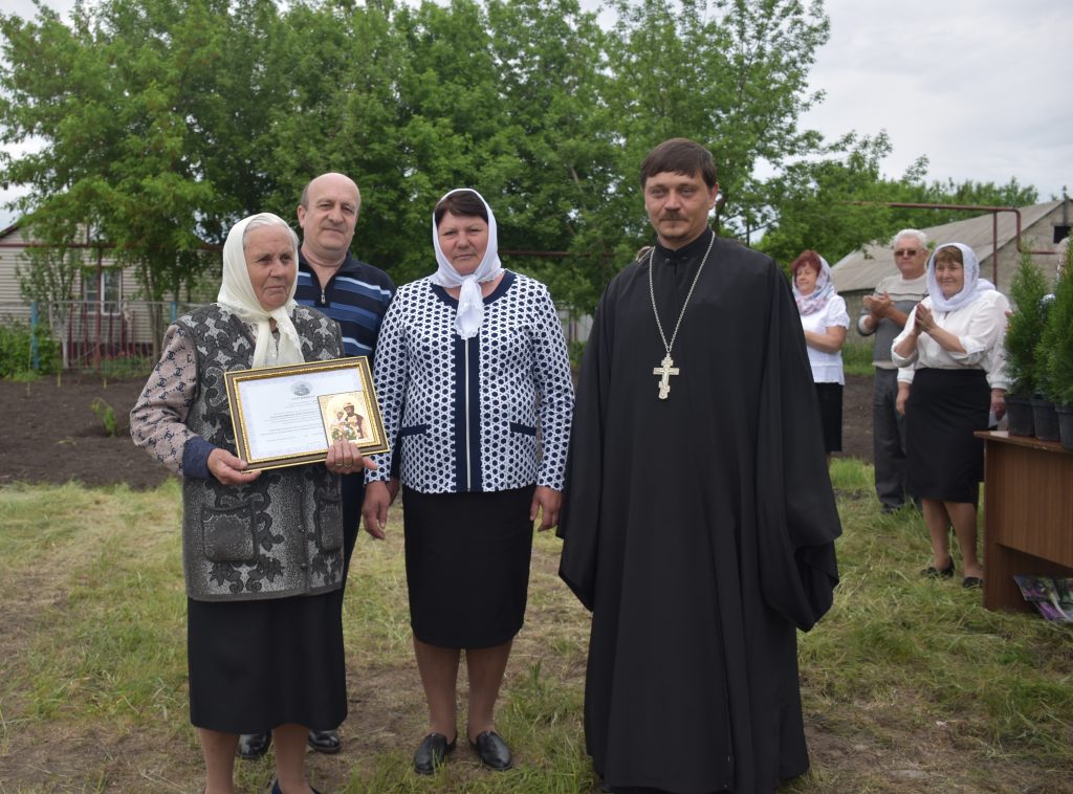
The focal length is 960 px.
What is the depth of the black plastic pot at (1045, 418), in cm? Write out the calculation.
Opposite edges: (1044, 398), (1047, 441)
Real span ≈ 20.5 cm
Span in the image = sqrt((1047 - 1044)^2 + (441 - 398)^2) = 43 px
Depth = focal length * real span / span in the image = 960 * 20.5 / 43 = 457.7 cm
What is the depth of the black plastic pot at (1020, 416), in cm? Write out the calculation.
Opposite edges: (1019, 394), (1021, 436)
Real span ≈ 20.8 cm
Span in the image = sqrt((1021 - 1019)^2 + (436 - 394)^2) = 42 px
Depth = focal length * real span / span in the image = 960 * 20.8 / 42 = 475.4 cm
